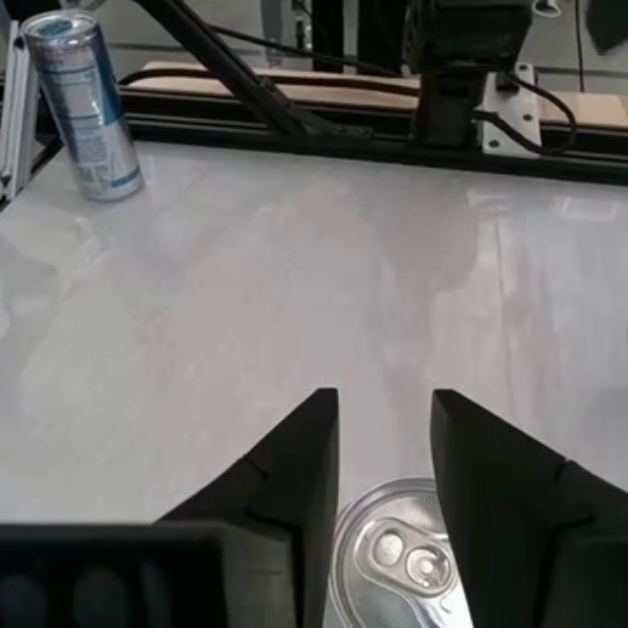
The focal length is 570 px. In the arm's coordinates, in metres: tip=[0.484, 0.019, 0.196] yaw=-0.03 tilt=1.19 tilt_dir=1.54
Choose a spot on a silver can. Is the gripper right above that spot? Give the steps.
Silver can: at (400, 557)
Going straight down, the gripper lands at: (373, 565)
Error right in the image ≈ 0.007 m
Error up in the image ≈ 0.001 m
Image right, in the arm's axes = (cos(yaw), sin(yaw)) = (cos(-0.03), sin(-0.03)) = (1.000, -0.030)
Image up, in the arm's axes = (-sin(yaw), cos(yaw)) = (0.030, 1.000)
Move = error right × image right + error up × image up = 0.007 × (1.000, -0.030) + 0.001 × (0.030, 1.000) = (0.007, 0.001) m
New position = tip + move = (0.484, 0.019) + (0.007, 0.001) = (0.491, 0.020) m
Distance to move = √(0.007² + 0.001²) = 0.007 m
Lined up (within 0.02 m)? 0.007 < 0.02, so yes
